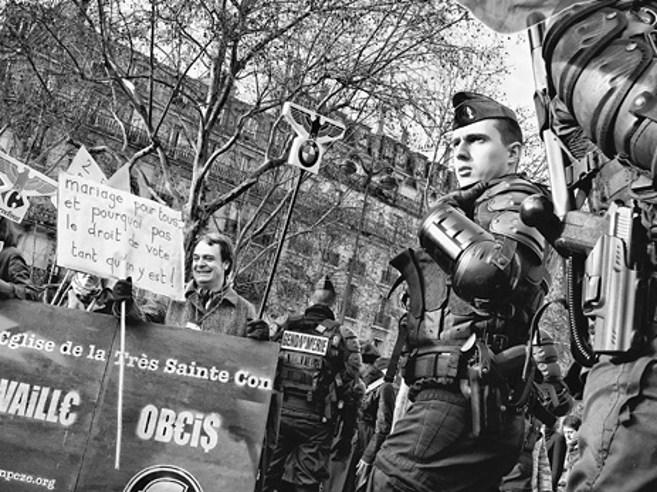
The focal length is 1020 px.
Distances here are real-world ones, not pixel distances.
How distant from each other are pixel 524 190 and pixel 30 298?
205 inches

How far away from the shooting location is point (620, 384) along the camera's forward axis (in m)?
2.20

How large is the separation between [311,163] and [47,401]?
7.52 m

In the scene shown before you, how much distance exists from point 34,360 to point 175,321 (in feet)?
42.3

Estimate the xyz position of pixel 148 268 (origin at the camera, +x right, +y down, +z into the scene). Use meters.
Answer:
(-1.31, 0.17, 7.35)

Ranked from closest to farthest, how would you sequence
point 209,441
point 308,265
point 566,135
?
1. point 566,135
2. point 209,441
3. point 308,265

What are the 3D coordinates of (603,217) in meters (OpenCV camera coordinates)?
(0.61, -0.06, 2.33)

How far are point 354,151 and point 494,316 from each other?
21.2 m

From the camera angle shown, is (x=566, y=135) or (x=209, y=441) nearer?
(x=566, y=135)

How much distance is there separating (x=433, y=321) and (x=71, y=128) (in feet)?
77.4

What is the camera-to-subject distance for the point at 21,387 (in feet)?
20.8

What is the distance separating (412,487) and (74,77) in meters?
21.7

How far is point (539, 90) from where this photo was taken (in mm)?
2714

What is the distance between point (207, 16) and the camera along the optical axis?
21349mm

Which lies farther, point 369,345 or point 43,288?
point 369,345

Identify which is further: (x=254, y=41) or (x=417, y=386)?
(x=254, y=41)

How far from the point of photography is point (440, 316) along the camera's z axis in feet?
14.2

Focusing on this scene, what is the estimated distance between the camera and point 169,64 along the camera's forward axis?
74.6ft

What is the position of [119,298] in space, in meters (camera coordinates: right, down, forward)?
(-1.34, 0.34, 6.46)

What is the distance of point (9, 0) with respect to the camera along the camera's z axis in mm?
22088

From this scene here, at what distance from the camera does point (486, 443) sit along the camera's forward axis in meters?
3.88

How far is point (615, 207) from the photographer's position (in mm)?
2308

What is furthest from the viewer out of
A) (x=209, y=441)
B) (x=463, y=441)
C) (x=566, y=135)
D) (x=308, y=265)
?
(x=308, y=265)
